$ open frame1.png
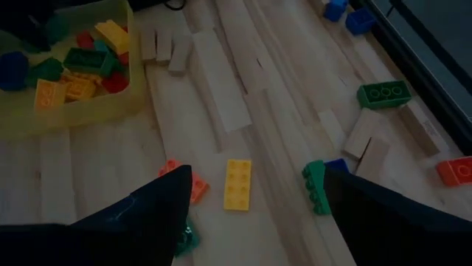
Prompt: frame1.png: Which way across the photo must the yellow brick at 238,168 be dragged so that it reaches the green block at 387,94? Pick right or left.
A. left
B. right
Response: B.

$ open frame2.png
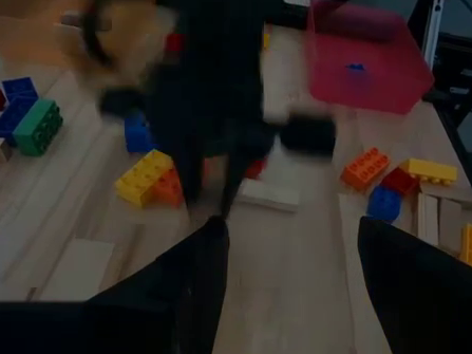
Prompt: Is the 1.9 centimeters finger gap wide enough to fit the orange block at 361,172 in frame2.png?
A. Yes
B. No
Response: B.

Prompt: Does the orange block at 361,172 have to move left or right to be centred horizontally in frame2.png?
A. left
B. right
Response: A.

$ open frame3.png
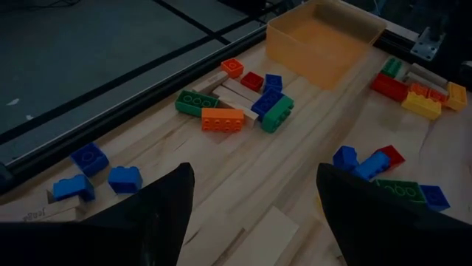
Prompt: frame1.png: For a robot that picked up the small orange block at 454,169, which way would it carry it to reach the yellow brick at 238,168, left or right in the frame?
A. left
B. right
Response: A.

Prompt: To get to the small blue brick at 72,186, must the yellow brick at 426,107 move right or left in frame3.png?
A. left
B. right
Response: A.

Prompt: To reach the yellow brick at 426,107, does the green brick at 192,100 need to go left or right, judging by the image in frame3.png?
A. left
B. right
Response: B.

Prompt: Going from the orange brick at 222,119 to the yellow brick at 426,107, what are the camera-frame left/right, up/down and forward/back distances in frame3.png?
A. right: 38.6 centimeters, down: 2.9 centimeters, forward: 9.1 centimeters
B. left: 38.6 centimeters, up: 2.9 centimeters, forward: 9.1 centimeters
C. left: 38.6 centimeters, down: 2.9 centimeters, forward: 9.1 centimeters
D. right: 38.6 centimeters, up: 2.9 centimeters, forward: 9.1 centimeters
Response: D.

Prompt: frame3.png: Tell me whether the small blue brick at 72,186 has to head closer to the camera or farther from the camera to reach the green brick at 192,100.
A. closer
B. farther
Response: B.

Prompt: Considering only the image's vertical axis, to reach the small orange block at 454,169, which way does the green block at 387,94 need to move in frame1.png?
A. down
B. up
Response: A.

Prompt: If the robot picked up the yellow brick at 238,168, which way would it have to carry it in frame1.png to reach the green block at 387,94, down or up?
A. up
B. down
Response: A.

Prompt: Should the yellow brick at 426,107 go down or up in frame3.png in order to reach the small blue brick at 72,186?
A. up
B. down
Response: B.

